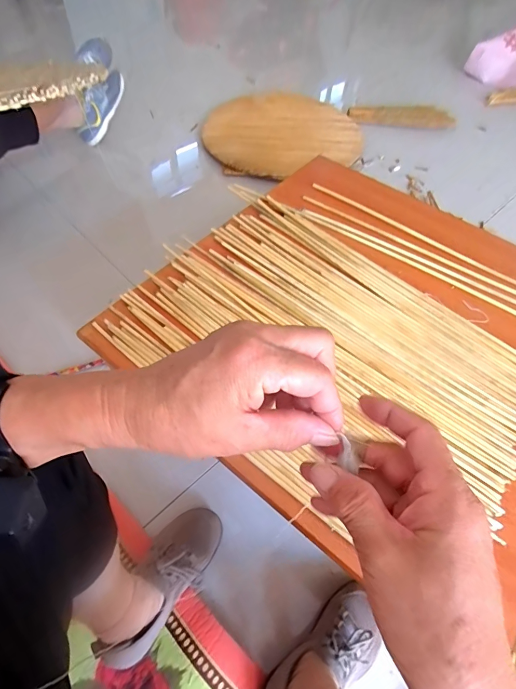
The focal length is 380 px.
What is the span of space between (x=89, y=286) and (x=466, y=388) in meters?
0.823

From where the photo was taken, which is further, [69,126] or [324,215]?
[69,126]

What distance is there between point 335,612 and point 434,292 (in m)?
0.555

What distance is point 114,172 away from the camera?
1419mm

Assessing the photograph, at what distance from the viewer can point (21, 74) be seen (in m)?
1.070

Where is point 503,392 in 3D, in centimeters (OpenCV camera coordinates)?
(37.3, 7.2, 57.6)

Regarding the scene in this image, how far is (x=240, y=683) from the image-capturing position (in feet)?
1.816

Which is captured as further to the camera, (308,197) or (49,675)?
(308,197)

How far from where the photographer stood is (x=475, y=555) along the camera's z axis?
0.562 ft

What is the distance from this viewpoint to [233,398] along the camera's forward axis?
20.4 cm

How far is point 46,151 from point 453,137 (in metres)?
1.438

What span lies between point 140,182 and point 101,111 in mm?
269

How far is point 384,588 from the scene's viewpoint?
0.175 metres

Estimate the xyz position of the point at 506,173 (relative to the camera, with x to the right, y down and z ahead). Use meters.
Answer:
(0.864, -0.592, 1.316)

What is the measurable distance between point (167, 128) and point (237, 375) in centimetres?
165.7

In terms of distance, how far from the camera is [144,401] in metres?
0.211

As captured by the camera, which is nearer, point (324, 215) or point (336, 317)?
point (336, 317)

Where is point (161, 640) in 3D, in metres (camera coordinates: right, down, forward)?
(-0.149, 0.454, 0.583)

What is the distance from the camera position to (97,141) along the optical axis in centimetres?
130.9

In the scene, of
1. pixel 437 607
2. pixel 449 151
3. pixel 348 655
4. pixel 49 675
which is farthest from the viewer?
pixel 449 151

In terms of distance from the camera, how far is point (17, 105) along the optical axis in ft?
2.704

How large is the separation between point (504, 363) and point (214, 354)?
570mm

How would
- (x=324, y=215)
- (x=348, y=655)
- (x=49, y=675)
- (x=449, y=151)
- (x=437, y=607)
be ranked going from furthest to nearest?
(x=449, y=151), (x=324, y=215), (x=348, y=655), (x=49, y=675), (x=437, y=607)
